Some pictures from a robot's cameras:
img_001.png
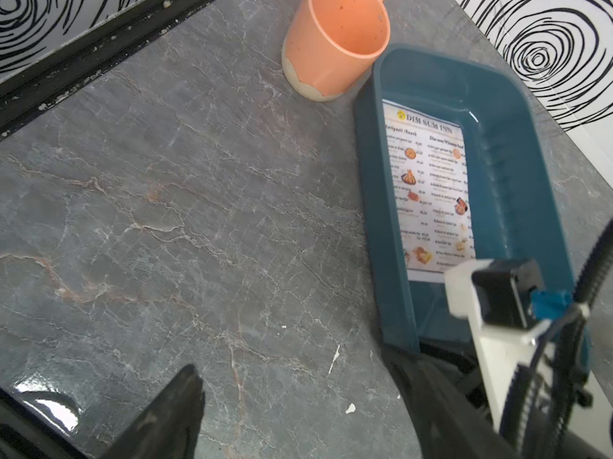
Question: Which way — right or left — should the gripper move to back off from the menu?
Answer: left

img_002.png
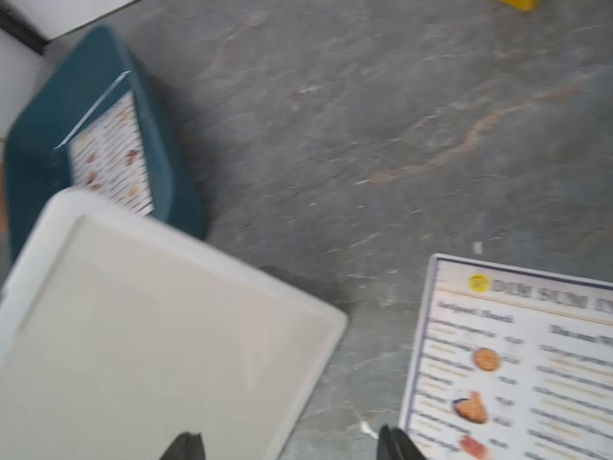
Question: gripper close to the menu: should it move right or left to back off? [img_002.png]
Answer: left

